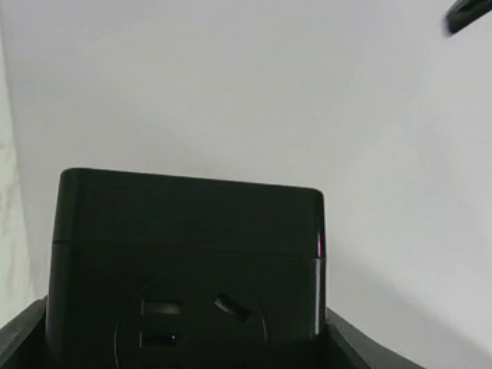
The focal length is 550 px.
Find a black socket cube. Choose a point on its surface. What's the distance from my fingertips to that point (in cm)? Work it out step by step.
Where the fingertips would meet: at (179, 312), depth ≈ 14.9 cm
Black socket cube: at (183, 357), depth ≈ 11.0 cm
Forward = object depth - fingertip depth = 11.0 - 14.9 = -3.9 cm
Right of the fingertips ≈ 0.1 cm
Down from the fingertips ≈ 0.3 cm
Distance = √(forward² + right² + down²) = √((-3.9)² + 0.1² + 0.3²) = 3.9 cm
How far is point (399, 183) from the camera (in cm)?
74.6
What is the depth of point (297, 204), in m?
0.118
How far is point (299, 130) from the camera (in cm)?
69.7
